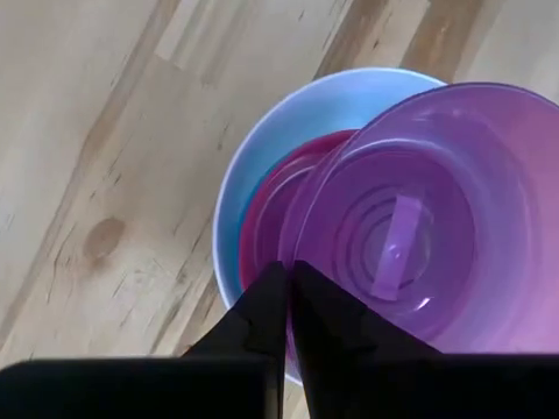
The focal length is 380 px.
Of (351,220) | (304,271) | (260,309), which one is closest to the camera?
(260,309)

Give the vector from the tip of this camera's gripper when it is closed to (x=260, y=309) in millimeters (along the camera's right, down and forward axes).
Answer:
(-7, 1, -36)

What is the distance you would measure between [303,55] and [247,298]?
0.618 ft

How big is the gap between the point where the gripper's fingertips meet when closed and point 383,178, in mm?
60

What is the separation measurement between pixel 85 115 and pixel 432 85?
0.183 meters

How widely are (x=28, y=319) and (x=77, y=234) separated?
0.186ft

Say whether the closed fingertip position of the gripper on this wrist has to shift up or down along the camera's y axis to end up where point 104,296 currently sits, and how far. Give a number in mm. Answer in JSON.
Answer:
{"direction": "down", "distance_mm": 32}

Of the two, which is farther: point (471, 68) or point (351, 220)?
point (471, 68)

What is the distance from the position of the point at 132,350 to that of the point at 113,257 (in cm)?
5.8

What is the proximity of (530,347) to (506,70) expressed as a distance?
0.624 ft

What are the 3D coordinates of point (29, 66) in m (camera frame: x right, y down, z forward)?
(-0.138, -0.079, 0.198)

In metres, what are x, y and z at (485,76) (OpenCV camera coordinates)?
(0.134, -0.088, 0.256)

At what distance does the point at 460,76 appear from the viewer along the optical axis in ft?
0.829

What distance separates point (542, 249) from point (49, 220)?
0.237 m

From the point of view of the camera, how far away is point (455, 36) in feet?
0.820

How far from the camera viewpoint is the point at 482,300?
15.9cm

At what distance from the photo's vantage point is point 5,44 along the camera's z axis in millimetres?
194

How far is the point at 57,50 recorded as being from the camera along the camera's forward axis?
0.656 feet

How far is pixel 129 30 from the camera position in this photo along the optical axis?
0.207 meters

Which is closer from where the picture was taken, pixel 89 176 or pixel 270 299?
pixel 270 299

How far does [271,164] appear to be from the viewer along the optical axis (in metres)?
0.174

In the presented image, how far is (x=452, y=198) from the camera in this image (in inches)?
6.03

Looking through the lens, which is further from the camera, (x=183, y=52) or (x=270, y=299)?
(x=183, y=52)

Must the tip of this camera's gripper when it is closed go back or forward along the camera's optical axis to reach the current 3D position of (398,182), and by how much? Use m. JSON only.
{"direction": "forward", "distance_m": 0.038}

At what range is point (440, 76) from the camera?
0.819 ft

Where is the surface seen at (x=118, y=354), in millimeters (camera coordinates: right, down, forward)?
(-97, 87, 219)

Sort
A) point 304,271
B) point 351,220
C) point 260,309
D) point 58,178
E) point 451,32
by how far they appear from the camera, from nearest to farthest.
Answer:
point 260,309 → point 304,271 → point 351,220 → point 58,178 → point 451,32
